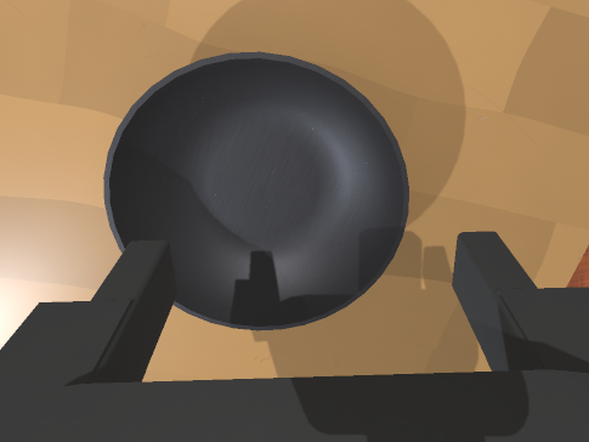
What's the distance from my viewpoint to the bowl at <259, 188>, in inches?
11.6
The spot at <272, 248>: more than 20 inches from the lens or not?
no
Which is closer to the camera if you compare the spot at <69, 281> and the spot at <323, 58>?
spot at <323, 58>
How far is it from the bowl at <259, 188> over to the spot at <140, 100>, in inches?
3.5
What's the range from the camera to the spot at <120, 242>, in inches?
10.8
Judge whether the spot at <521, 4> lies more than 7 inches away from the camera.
yes
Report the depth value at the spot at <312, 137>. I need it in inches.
11.0
